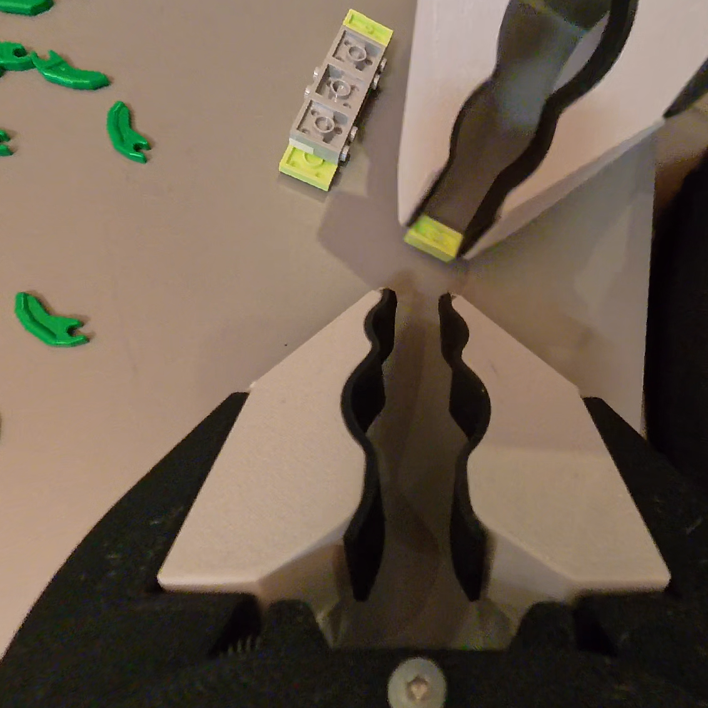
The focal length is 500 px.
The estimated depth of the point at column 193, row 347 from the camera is 14.7 cm.
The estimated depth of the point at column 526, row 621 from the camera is 5.7 cm.
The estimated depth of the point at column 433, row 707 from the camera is 5.1 cm.
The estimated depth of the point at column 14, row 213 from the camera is 14.8 cm.
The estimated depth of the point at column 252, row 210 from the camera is 16.0 cm.
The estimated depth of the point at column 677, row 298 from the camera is 17.2 cm.
